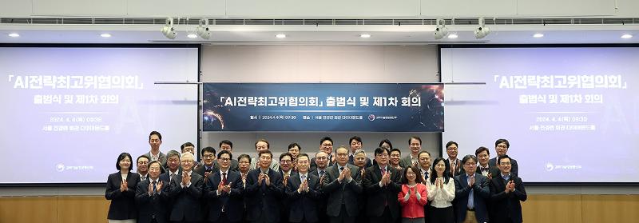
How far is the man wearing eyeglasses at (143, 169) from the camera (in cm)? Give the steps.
Edges: (143, 154), (142, 180)
Physical span ≈ 25.1 cm
Span in the image = sqrt((143 - 142)^2 + (180 - 154)^2) = 26 px
Focal length ≈ 640 px
Depth = focal length * physical span / span in the image = 640 * 25.1 / 26 = 617.8 cm
